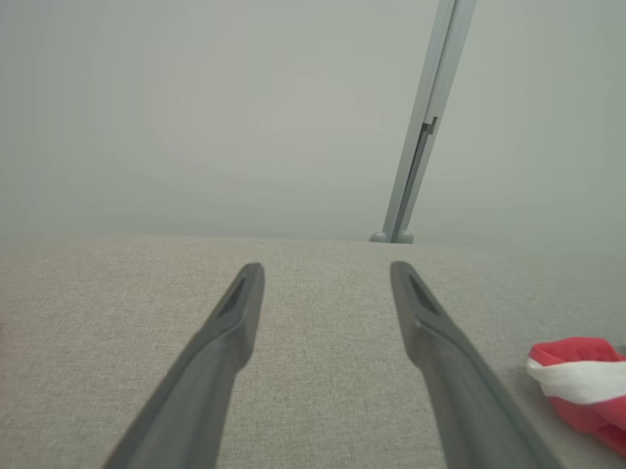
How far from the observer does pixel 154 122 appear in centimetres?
58.9

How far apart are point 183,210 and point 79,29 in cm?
32.8

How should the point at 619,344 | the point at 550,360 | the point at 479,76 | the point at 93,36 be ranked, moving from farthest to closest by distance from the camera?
1. the point at 479,76
2. the point at 93,36
3. the point at 619,344
4. the point at 550,360

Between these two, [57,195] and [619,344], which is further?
[57,195]

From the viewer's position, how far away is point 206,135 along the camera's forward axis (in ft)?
2.000

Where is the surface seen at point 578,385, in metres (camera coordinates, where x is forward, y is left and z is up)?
(0.179, -0.165, -0.094)

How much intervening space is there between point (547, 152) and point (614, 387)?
699mm

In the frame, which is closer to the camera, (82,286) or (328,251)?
(82,286)

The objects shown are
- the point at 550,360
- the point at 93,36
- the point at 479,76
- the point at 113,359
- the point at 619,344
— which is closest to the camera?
the point at 550,360

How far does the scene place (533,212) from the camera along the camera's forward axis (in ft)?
2.540

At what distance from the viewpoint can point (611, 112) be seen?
66.4 cm

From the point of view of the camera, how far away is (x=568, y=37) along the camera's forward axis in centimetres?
58.6

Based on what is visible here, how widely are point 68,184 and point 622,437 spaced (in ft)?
2.704

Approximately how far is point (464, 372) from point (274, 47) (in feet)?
1.991

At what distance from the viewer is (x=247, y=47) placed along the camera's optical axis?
0.550m

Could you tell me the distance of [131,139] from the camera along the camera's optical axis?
0.599 metres

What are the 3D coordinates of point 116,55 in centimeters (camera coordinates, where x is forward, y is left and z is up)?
(53.4, 31.3, 28.8)

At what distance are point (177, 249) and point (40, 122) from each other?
0.424 metres

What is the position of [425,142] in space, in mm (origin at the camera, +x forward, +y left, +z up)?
(673, -241, 195)

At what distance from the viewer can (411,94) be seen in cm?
61.4

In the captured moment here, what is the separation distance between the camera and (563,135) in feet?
2.243

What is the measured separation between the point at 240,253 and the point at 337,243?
12.6 centimetres

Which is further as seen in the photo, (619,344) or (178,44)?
(178,44)
